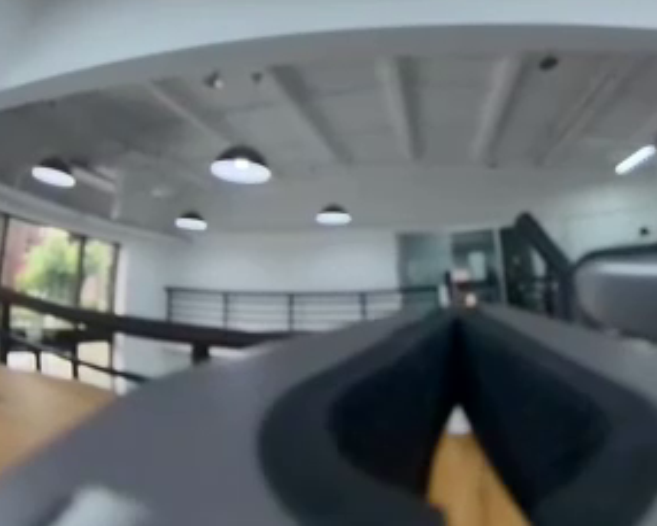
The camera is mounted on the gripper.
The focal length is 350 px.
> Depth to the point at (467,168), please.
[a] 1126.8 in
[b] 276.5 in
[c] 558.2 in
[b] 276.5 in
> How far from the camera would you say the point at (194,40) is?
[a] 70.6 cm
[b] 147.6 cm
[b] 147.6 cm
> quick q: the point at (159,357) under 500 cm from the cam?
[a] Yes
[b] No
[b] No
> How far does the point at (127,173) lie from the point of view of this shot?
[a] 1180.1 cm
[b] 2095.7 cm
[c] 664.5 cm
[c] 664.5 cm
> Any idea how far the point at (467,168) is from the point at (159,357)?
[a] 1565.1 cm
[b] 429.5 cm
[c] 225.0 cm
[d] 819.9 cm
[d] 819.9 cm
